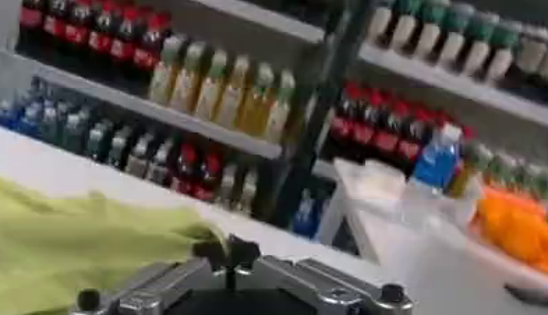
[request] Pixel [389, 248] or pixel [250, 131]: which one is nearer the camera? Reply in plain English.
[reply] Pixel [389, 248] is closer to the camera.
[request] What's the camera's distance to pixel [85, 160]? Reply in plain English.
[reply] Maybe 0.63 m.
[request] distance from camera to pixel [502, 45]? Reply in plain English.
[reply] That's 1.38 m.
[request] From the camera's point of view, is pixel [361, 149] or pixel [480, 134] farther away? Reply in plain English.
[reply] Pixel [480, 134].
[request] Report the depth value at pixel [300, 142]. Reply in plain English.
[reply] It's 1.27 m away.
